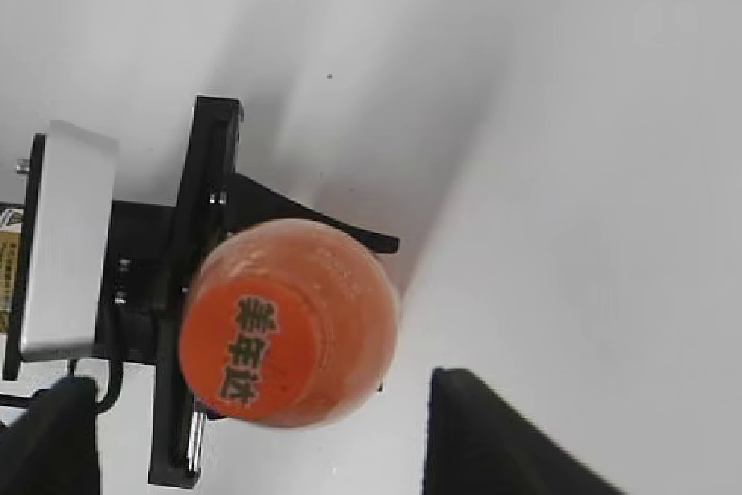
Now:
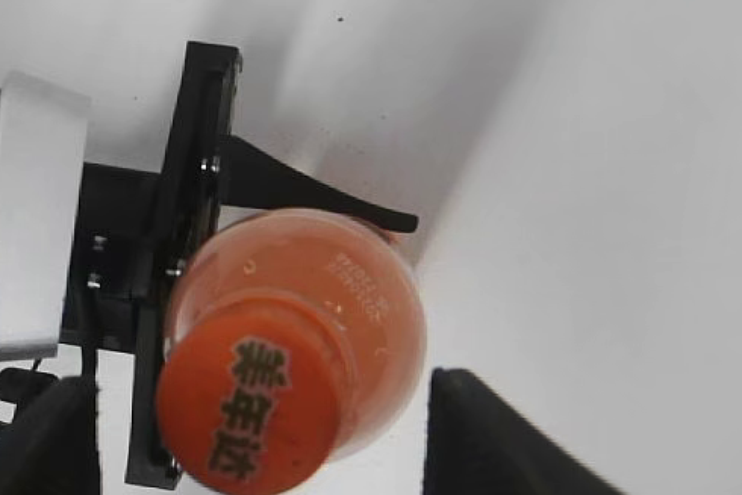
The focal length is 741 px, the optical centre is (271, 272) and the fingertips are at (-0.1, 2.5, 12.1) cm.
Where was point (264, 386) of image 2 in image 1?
[259, 331]
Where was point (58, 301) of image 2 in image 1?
[94, 304]
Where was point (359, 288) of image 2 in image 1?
[337, 273]
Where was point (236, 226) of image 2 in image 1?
[238, 234]
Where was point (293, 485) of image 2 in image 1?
[282, 406]
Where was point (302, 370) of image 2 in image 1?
[287, 318]
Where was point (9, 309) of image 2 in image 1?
[53, 314]
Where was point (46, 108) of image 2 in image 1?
[83, 148]
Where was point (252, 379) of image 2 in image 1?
[250, 326]
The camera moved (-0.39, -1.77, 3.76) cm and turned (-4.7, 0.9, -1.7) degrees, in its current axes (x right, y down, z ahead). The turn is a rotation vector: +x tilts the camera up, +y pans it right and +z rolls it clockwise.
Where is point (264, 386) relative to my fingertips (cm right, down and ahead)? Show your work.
In image 1: (259, 331)
Lens distortion: small
With the camera's turn undone = (259, 331) rotated by (4.7, -0.9, 1.7) degrees = (247, 270)
Disparity in y = 270 − 386 = -116 px
Pixels from centre = 270 − 272 = -2 px
Depth = (focal length × move down − pixels from centre × move ahead) ÷ disparity = (741 × (-1.77) − (-2) × 3.76) ÷ (-116) = (-1311.57 − (-7.52)) ÷ (-116) = -1304.05 ÷ (-116) = 11.2 cm
Right of the camera = (x − centre x) × depth ÷ focal length = (264 − 271) × 11.2 ÷ 741 = -0.1 cm
Down from the camera = (y − centre y) × depth ÷ focal length = (386 − 272) × 11.2 ÷ 741 = 1.7 cm
Offset = (right, down, depth) − fingertips = (-0.1, 1.7, 11.2) − (-0.1, 2.5, 12.1) = (0.0, -0.8, -0.9) cm
Would closing now pinch that exact spot? maybe
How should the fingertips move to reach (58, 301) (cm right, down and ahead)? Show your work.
In image 1: (94, 304)
Lens distortion: small
With the camera's turn undone = (94, 304) rotated by (4.7, -0.9, 1.7) degrees = (82, 238)
Disparity in y = 238 − 301 = -63 px
Pixels from centre = 238 − 272 = -34 px
Depth = (focal length × move down − pixels from centre × move ahead) ÷ disparity = (741 × (-1.77) − (-34) × 3.76) ÷ (-63) = (-1311.57 − (-127.84)) ÷ (-63) = -1183.73 ÷ (-63) = 18.8 cm
Right of the camera = (x − centre x) × depth ÷ focal length = (58 − 271) × 18.8 ÷ 741 = -5.4 cm
Down from the camera = (y − centre y) × depth ÷ focal length = (301 − 272) × 18.8 ÷ 741 = 0.7 cm
Offset = (right, down, depth) − fingertips = (-5.4, 0.7, 18.8) − (-0.1, 2.5, 12.1) = (-5.3, -1.8, 6.7) cm
Would closing now pinch that exact spot? no
